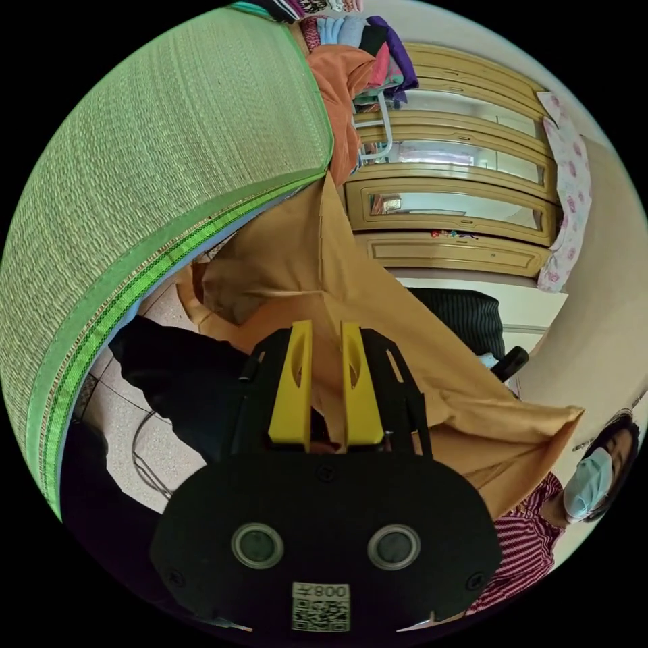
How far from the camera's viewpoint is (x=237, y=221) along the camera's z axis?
0.622 ft
